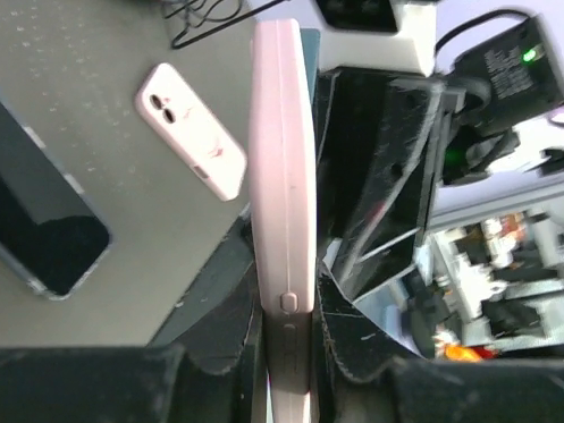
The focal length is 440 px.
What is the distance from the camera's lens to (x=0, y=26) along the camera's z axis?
0.316m

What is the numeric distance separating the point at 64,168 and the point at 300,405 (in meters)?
0.283

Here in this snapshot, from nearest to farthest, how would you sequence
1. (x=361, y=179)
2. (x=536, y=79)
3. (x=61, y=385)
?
(x=61, y=385), (x=361, y=179), (x=536, y=79)

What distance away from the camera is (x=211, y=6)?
1.900 feet

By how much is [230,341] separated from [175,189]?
36.4 centimetres

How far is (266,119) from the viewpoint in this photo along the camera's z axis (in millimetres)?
82

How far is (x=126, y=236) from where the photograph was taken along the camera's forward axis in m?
0.363

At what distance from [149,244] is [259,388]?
31.4 centimetres

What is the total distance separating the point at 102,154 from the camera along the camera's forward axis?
1.196ft

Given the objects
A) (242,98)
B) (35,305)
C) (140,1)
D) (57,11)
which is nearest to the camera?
(35,305)

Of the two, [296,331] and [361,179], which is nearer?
[296,331]

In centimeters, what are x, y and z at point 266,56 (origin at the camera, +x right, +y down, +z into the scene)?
(-0.3, -3.4, 9.7)

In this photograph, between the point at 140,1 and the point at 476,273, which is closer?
the point at 140,1

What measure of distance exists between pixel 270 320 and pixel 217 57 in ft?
1.720

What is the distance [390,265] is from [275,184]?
174 millimetres

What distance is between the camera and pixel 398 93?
0.674 ft

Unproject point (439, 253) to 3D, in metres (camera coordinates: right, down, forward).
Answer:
(0.489, 0.130, 1.365)

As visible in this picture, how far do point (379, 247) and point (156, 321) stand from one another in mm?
224

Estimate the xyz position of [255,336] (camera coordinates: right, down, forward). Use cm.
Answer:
(-0.5, 2.4, 8.6)

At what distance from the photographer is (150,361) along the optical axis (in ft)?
0.115

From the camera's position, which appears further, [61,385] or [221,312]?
[221,312]

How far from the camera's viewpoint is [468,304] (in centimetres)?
141.1

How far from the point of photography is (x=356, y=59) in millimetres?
231
